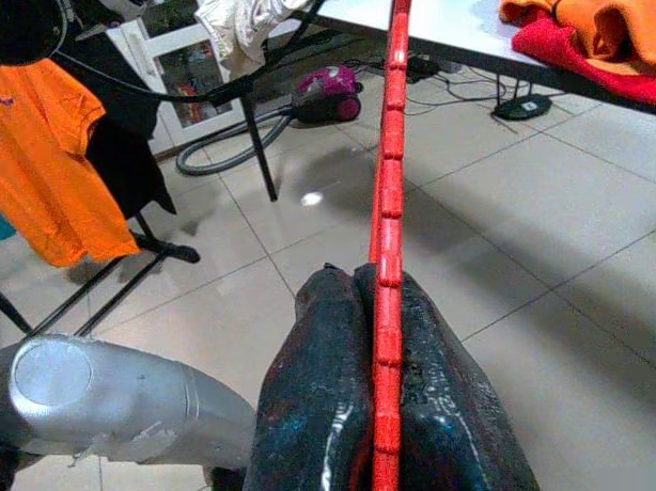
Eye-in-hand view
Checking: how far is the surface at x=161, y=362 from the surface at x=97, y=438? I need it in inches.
3.2 in
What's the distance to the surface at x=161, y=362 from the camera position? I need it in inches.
16.0 in
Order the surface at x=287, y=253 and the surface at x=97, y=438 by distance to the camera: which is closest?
the surface at x=97, y=438
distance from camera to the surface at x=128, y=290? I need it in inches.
48.1 in
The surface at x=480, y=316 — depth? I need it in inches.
39.2 in
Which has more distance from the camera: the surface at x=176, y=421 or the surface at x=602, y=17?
the surface at x=176, y=421
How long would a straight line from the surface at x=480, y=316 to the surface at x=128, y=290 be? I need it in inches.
37.2 in
